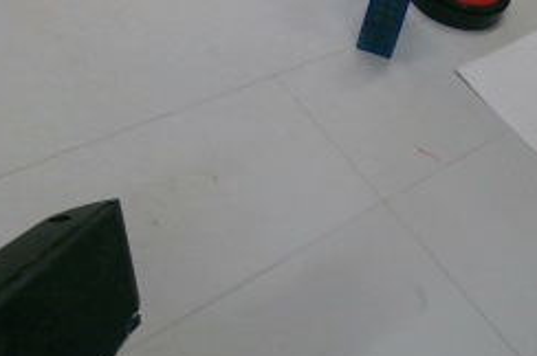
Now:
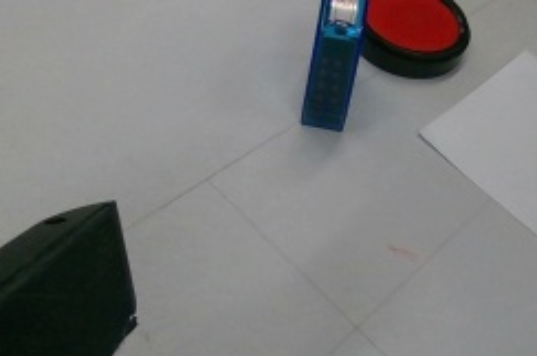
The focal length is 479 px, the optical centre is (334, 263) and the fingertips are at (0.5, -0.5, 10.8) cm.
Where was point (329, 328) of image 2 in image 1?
[361, 197]
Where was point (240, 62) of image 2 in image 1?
out of view
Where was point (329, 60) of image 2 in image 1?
[386, 1]
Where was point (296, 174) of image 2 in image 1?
[348, 84]
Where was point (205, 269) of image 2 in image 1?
[266, 138]
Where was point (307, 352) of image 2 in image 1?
[341, 210]
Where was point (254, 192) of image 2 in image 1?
[312, 91]
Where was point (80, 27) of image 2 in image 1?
out of view
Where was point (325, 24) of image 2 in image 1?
out of view
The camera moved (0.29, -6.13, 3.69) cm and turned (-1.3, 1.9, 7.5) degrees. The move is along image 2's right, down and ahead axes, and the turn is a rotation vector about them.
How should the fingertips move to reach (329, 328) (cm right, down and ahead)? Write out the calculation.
Same point in image 1: (361, 197)
Lens distortion: small
Without the rotation = (361, 197) rotated by (1.3, -1.9, -7.5) degrees = (336, 184)
Shift in y = 184 - 328 = -144 px
Pixels from centre = 184 - 263 = -79 px
Depth = (focal length · move down - pixels from centre · move ahead) / shift = (479 · (-6.13) - (-79) · 3.69) / (-144) = (-2936.27 - (-291.51)) / (-144) = -2644.76 / (-144) = 18.4 cm
Right of the camera = (x - centre x) · depth / focal length = (329 - 334) · 18.4 / 479 = -0.2 cm
Down from the camera = (y - centre y) · depth / focal length = (328 - 263) · 18.4 / 479 = 2.5 cm
From the fingertips = (right, down, depth) - fingertips = (-0.2, 2.5, 18.4) - (0.5, -0.5, 10.8) = (-0.7, 3.0, 7.6) cm
Between the fingers? no
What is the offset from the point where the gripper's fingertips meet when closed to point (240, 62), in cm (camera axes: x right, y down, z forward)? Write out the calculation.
Same point in image 1: out of view, so can't triangulate
Depth ≈ 24.3 cm
Right of the camera = (x - centre x) · depth / focal length = (240 - 334) · 24.3 / 479 = -4.8 cm
Down from the camera = (y - centre y) · depth / focal length = (62 - 263) · 24.3 / 479 = -10.2 cm
From the fingertips = (right, down, depth) - fingertips = (-4.8, -10.2, 24.3) - (0.5, -0.5, 10.8) = (-5.3, -9.7, 13.5) cm
Between the fingers? no
